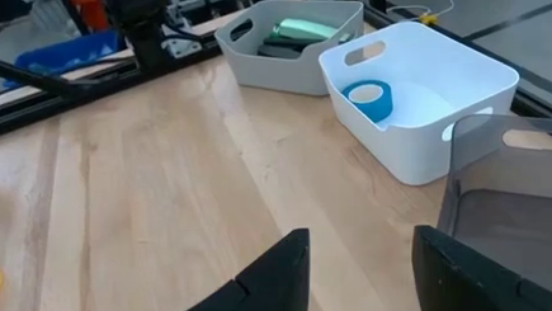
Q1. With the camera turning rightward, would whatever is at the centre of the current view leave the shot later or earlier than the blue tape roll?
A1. earlier

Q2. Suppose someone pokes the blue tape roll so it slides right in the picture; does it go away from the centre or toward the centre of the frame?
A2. away from the centre

